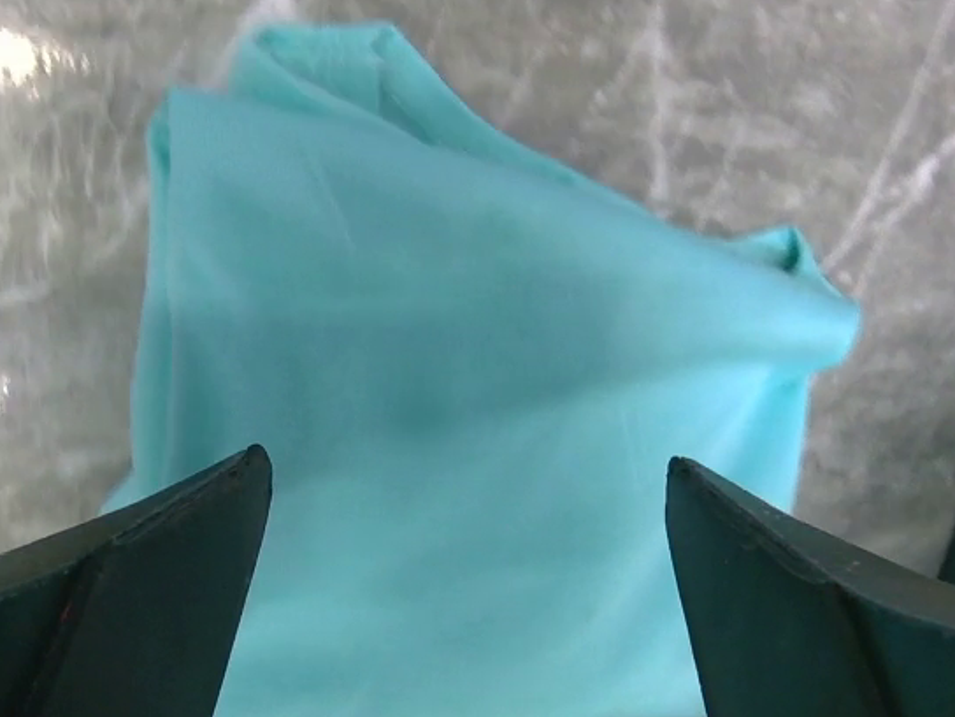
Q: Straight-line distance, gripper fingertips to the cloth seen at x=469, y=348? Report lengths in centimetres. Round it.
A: about 5 centimetres
